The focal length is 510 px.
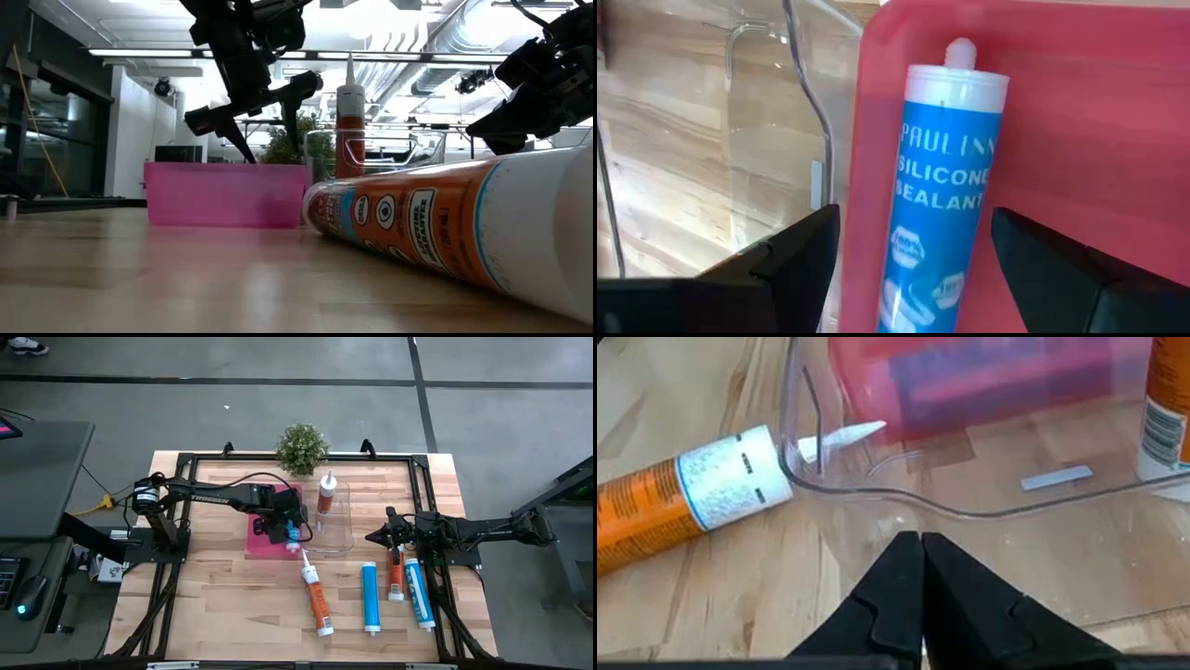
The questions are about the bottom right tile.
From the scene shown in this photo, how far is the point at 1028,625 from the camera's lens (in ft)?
0.219

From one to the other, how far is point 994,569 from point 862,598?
18.3 cm

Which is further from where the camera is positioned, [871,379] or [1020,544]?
[871,379]

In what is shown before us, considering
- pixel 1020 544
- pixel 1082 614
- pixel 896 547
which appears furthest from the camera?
pixel 1020 544

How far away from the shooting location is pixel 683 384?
47.8cm

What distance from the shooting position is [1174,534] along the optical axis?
0.245m

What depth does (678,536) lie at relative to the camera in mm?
287

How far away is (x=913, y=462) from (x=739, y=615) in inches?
5.44

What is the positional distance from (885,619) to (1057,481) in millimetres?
238

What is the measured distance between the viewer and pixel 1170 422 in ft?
0.745

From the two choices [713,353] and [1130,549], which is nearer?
[1130,549]

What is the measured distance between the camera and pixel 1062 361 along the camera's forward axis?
0.314m

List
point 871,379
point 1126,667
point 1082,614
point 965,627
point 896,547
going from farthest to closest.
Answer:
1. point 871,379
2. point 1082,614
3. point 896,547
4. point 965,627
5. point 1126,667

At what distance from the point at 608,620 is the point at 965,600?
0.843ft

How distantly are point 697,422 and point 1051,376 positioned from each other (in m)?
0.282

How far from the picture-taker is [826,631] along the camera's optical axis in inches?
2.58

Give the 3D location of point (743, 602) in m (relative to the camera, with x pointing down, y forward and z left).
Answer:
(0.050, 0.262, 0.077)

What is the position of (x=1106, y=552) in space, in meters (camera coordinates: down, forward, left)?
(0.023, 0.245, -0.100)

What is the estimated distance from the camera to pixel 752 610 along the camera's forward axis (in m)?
0.257

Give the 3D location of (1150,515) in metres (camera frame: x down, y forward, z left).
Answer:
(0.006, 0.256, -0.127)

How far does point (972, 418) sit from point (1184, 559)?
152 mm

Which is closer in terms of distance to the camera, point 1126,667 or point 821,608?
point 1126,667

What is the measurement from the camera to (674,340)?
0.574 m
